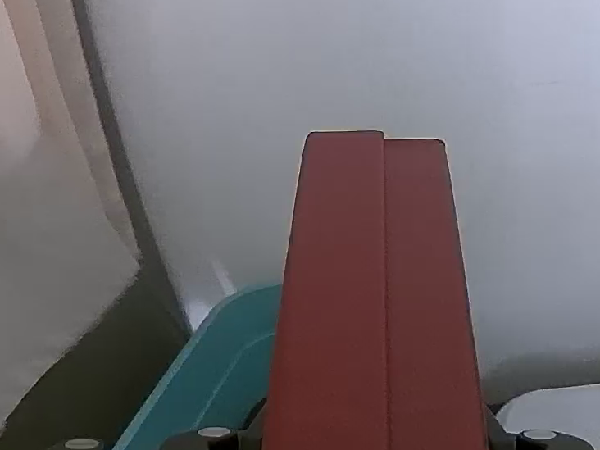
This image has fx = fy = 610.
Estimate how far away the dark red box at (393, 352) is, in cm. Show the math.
Real size ≈ 3.4 cm
Endpoints: (274, 349), (475, 355)
Apparent size = √((475 − 274)² + (355 − 349)²) = 201 px
Distance from the camera = focal length × real size / apparent size = 610 × 3.4 / 201 = 10.3 cm
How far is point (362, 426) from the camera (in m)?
0.09
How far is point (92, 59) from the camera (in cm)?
51.3
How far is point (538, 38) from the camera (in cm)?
44.1
